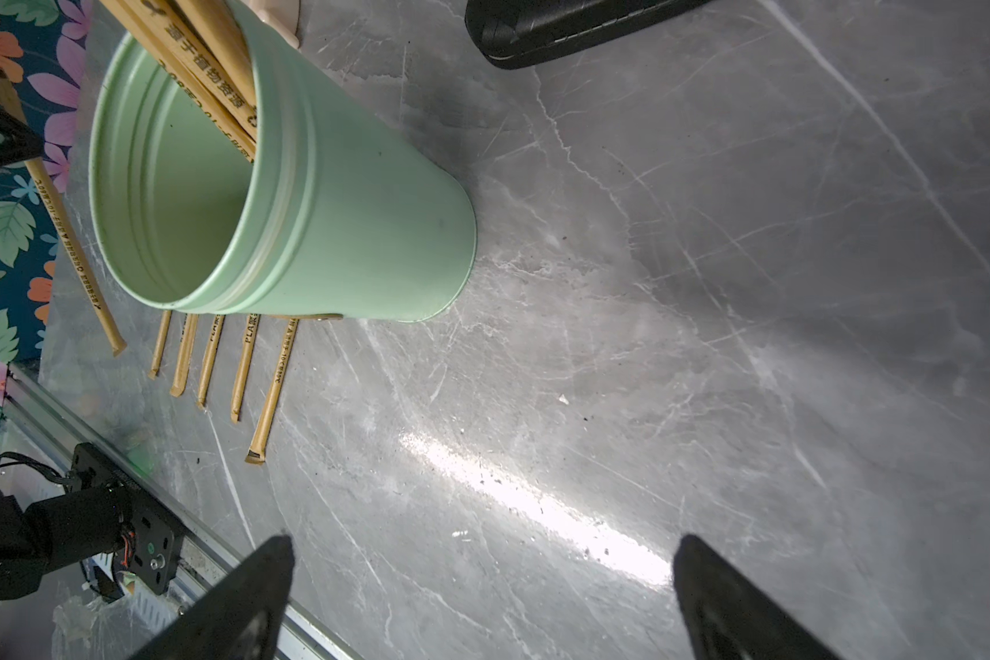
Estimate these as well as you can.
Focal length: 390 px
what move, relative to the hand itself, reaches the container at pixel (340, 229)
=> Relative to the gripper's fingertips, the container is positioned 5.2 centimetres left, 5.6 centimetres up and 8.9 centimetres forward.
